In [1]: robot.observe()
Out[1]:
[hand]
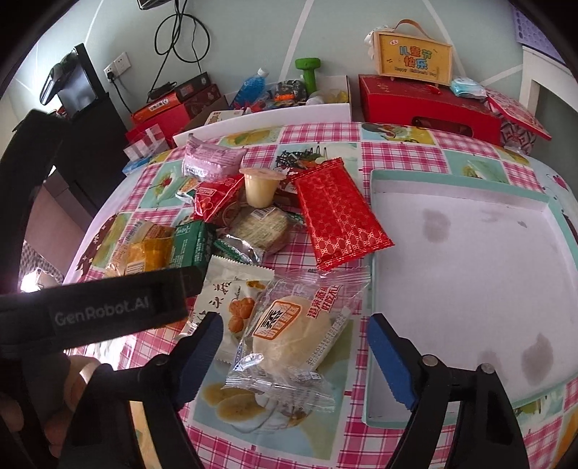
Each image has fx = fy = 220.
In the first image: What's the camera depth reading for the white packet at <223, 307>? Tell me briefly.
173 mm.
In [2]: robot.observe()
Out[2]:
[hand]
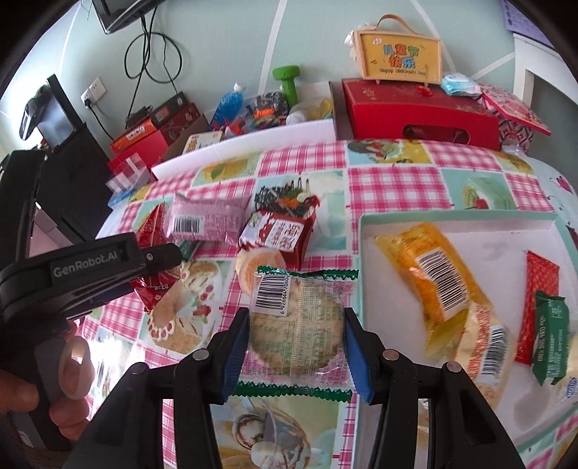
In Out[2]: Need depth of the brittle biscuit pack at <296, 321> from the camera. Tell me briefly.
Roughly 112 mm.
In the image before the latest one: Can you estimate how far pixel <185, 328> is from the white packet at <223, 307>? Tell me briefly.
That's roughly 46 mm.
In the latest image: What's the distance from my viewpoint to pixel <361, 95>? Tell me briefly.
That's 345 mm.
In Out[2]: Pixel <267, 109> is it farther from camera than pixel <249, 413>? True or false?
True.
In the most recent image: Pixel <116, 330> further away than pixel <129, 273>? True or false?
True.
